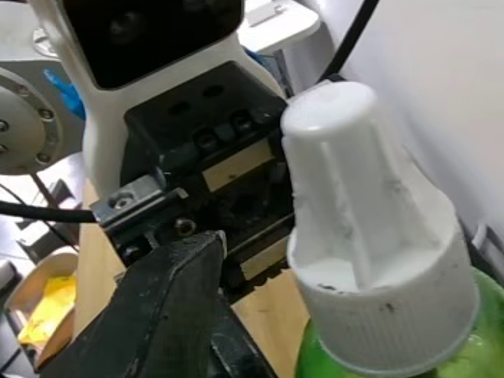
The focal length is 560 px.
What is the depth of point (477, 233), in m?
0.456
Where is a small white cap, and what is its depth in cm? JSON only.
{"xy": [378, 259], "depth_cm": 8.4}
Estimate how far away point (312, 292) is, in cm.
9.2
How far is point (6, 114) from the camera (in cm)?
20.4
